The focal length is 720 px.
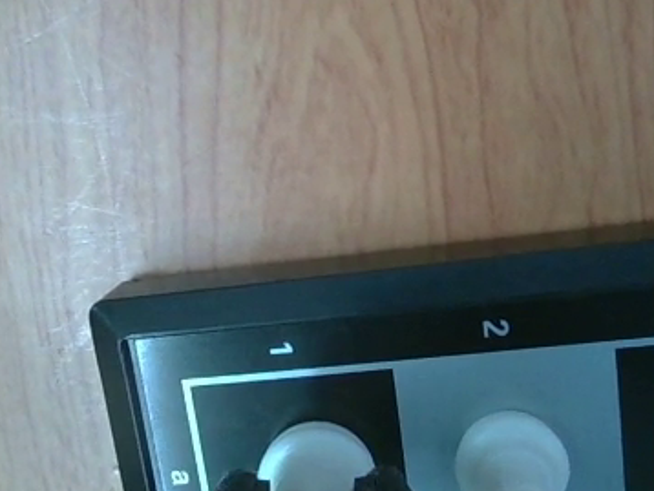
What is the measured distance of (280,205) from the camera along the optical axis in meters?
0.12

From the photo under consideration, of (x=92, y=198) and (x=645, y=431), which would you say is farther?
(x=92, y=198)

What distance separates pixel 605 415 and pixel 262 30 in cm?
7.9

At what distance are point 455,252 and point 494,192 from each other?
11 millimetres

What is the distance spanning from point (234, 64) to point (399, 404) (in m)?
0.06

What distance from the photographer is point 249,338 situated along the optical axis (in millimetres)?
109

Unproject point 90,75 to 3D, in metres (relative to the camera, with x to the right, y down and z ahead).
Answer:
(-0.040, -0.029, 0.120)

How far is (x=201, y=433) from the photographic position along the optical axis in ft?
0.37

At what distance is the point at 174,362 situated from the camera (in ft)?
0.36

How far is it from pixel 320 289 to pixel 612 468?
5.0cm

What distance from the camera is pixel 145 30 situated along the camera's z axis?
4.63 inches

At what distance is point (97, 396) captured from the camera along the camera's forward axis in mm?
131

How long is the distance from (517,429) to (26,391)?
0.09m

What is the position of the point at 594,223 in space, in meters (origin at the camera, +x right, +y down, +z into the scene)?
(0.043, -0.003, 0.115)

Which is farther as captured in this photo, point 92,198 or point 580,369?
point 92,198

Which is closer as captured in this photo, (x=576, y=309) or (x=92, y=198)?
(x=576, y=309)

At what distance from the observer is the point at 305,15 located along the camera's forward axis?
11.4cm

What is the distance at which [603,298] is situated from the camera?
0.332 feet

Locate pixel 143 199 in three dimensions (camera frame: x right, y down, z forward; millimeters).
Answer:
(-32, -8, 123)

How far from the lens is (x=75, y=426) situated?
13.2cm

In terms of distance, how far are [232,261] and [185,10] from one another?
4.3cm
